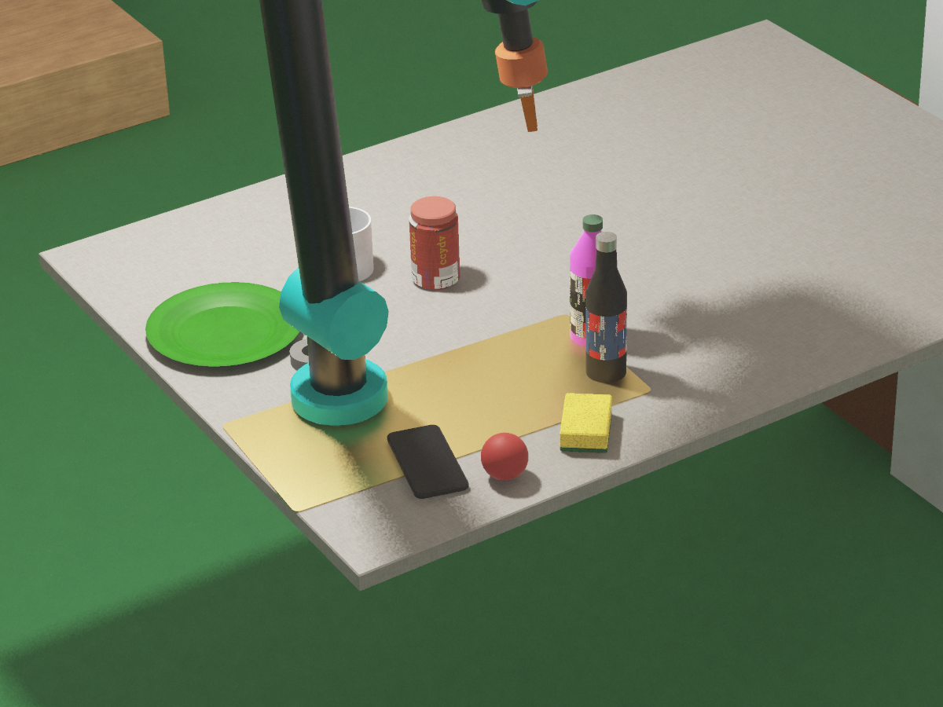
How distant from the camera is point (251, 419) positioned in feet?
12.17

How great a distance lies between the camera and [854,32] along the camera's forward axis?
6744 millimetres

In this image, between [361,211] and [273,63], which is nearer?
[273,63]

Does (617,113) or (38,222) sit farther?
(38,222)

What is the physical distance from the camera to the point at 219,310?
3960 mm

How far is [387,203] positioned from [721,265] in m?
0.58

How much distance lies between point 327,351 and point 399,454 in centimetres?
18.3

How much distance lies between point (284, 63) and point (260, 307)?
0.66m

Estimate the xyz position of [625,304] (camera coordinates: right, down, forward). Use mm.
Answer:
(222, -71, 3711)

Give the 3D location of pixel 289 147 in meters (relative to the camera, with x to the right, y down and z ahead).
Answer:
(-0.246, -0.279, 3.467)

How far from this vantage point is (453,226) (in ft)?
12.96

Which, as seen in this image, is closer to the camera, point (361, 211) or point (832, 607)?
point (361, 211)

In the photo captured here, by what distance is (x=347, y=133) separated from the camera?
249.98 inches

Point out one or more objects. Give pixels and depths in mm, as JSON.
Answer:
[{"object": "bottle", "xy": [606, 315], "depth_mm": 3703}, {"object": "jar", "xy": [434, 243], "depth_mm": 3948}]

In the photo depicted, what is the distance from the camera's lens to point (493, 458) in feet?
11.59

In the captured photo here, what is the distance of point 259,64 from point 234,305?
279.7 centimetres

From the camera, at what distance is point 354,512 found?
3.52 m

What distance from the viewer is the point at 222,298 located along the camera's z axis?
13.055ft
